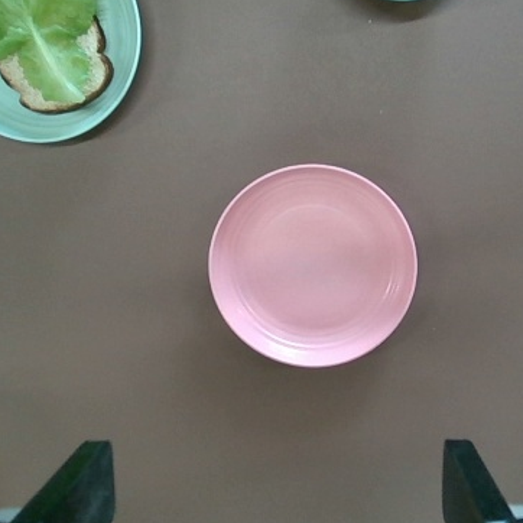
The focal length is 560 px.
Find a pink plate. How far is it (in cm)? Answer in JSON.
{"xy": [312, 257], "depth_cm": 55.1}
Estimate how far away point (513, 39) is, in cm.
51.2
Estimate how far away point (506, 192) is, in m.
0.54
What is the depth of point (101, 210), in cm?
55.2
